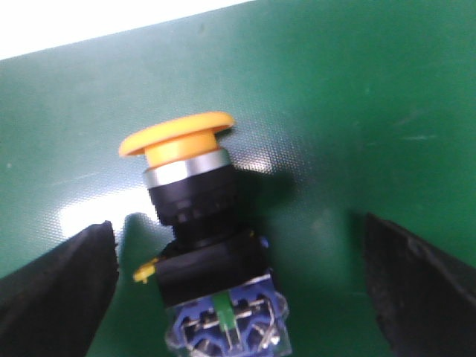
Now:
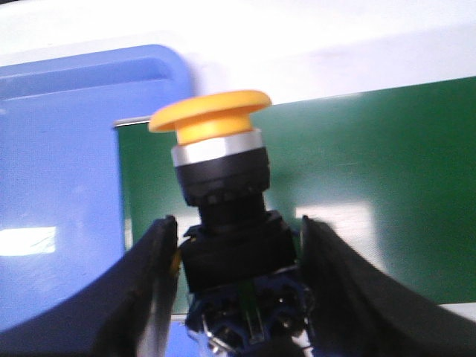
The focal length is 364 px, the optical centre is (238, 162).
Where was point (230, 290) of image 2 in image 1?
moved
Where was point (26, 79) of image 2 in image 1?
out of view
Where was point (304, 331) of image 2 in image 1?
moved
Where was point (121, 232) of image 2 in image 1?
out of view
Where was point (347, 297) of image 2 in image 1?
on the gripper
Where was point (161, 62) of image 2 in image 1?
out of view
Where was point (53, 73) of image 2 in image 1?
out of view
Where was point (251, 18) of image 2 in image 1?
out of view
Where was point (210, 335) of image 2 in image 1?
moved
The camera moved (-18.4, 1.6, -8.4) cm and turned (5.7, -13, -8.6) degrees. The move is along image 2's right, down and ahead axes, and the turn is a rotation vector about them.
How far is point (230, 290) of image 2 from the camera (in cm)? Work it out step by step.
Match in image 1: it moved, so can't triangulate
Depth ≈ 10.5 cm
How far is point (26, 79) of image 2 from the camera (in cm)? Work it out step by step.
Match in image 1: out of view, so can't triangulate
Depth ≈ 37.8 cm
